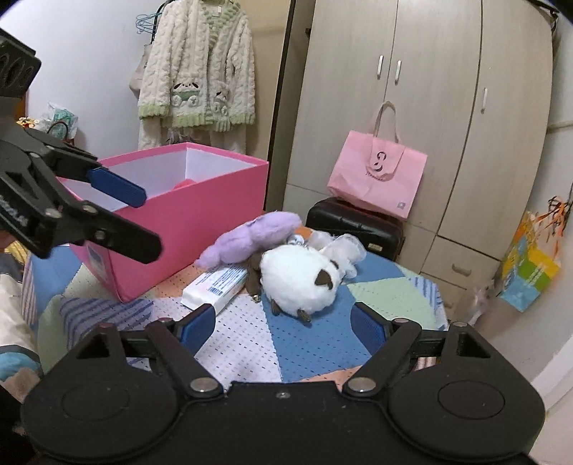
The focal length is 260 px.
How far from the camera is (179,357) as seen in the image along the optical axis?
6.8cm

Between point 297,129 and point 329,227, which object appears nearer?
point 329,227

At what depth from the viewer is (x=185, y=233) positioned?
304 millimetres

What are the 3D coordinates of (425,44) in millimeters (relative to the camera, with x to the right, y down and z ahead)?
(538, -765, 664)

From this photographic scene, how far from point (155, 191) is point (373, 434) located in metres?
0.519

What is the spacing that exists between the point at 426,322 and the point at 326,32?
110.2 cm

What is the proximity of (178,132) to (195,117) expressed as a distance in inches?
22.38

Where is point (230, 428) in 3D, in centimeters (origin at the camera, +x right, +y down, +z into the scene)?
(-1.0, 3.5, 4.4)

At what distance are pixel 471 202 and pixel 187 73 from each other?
4.026 feet

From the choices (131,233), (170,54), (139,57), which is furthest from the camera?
(139,57)

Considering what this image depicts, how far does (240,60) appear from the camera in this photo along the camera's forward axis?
0.973 metres

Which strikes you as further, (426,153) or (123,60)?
(123,60)

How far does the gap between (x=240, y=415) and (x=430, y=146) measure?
106.0 cm

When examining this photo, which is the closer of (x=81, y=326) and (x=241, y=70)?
(x=81, y=326)

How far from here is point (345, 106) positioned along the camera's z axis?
3.040ft

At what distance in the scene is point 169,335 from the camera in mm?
81

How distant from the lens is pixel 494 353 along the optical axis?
58mm

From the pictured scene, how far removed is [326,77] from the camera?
90.5cm

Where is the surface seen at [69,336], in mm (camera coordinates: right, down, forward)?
(-214, 88, 196)

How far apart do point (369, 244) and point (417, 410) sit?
2.882 feet

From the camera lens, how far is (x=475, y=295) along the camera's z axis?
34.73 inches

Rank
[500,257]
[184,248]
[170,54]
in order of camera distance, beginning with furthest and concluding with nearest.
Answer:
[500,257]
[170,54]
[184,248]

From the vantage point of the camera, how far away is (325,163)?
1068 millimetres
